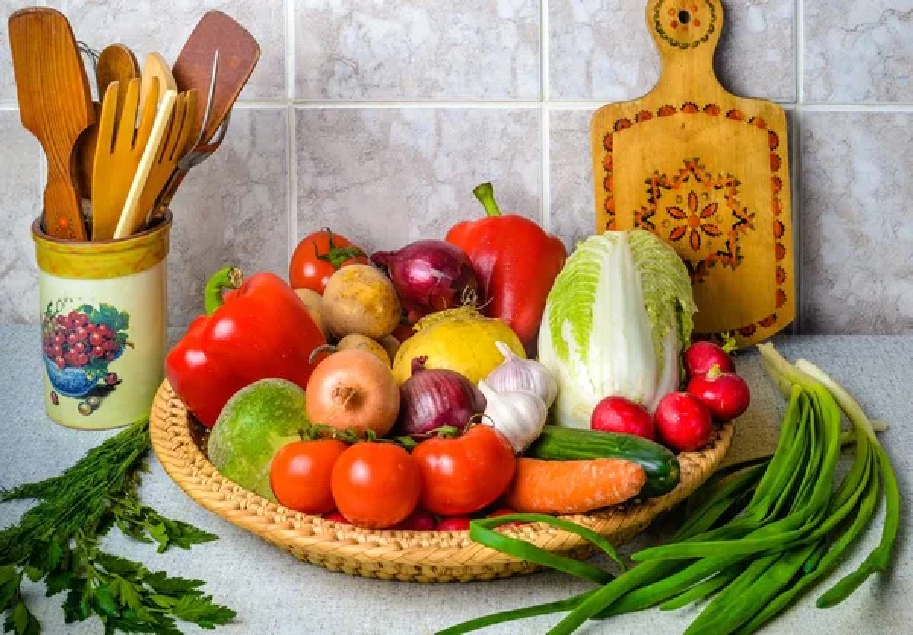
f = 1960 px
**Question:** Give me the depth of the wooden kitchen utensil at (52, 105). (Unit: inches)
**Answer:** 60.7

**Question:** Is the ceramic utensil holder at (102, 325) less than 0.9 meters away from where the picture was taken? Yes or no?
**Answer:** no

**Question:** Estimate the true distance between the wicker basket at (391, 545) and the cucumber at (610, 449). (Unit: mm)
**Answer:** 179

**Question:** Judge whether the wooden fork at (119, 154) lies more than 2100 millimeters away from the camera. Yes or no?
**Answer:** no

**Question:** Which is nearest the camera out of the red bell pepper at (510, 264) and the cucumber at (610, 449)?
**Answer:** cucumber

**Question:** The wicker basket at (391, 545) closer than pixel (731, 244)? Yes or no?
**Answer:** yes

